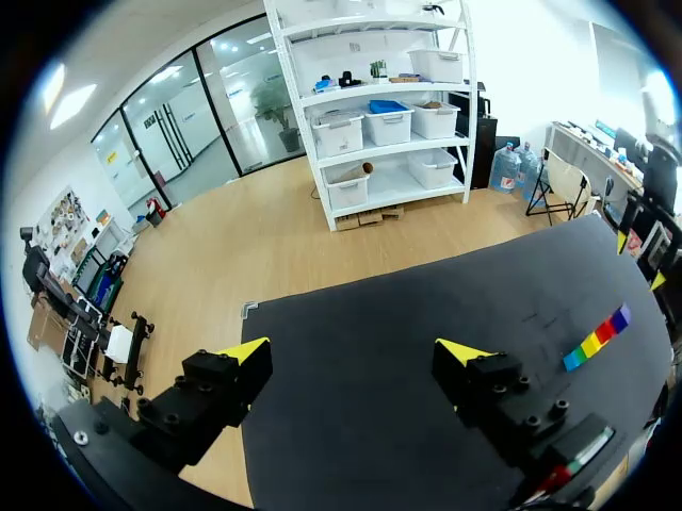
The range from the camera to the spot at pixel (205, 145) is 2.25 m.
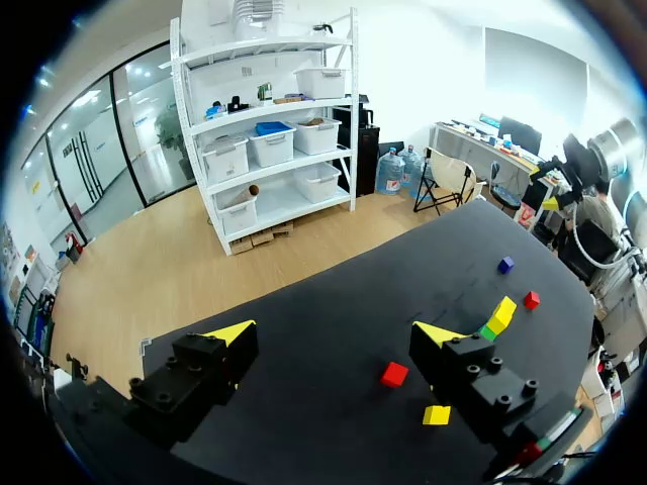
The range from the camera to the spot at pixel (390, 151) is 1.84 m.
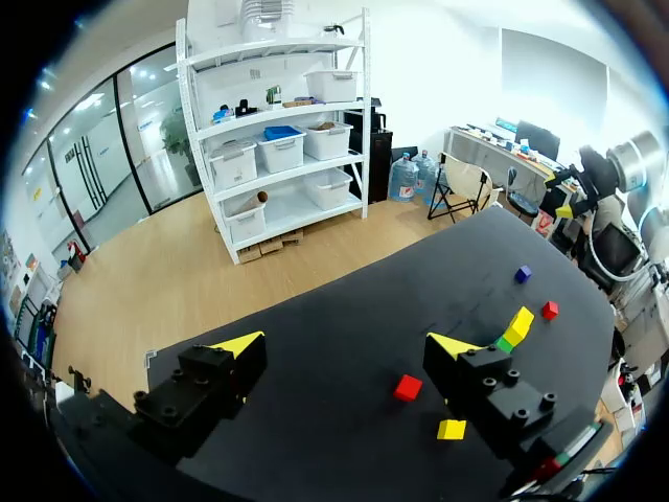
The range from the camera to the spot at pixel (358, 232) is 1.72 m.
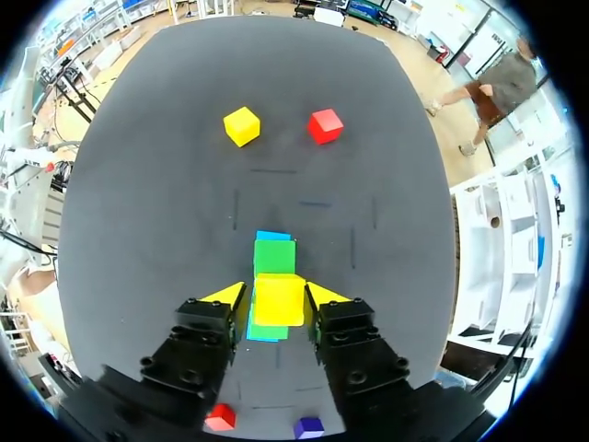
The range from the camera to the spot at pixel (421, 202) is 0.23 m.
